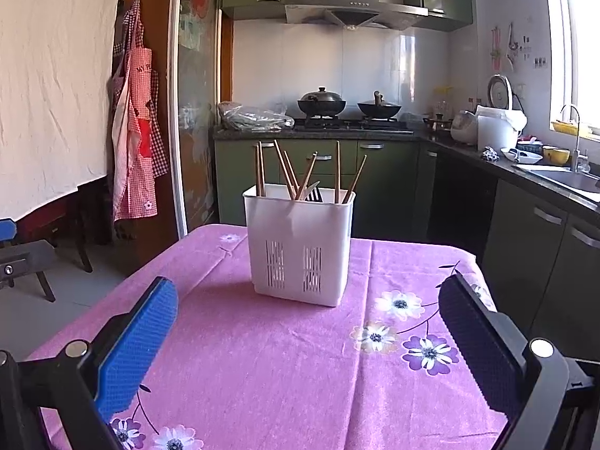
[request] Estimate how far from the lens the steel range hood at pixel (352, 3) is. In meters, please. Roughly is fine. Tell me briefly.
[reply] Around 1.77 meters.
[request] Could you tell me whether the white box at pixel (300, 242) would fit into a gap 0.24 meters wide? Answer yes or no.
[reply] yes
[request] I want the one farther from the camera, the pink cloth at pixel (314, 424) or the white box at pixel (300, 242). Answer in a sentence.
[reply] The white box is the farther one.
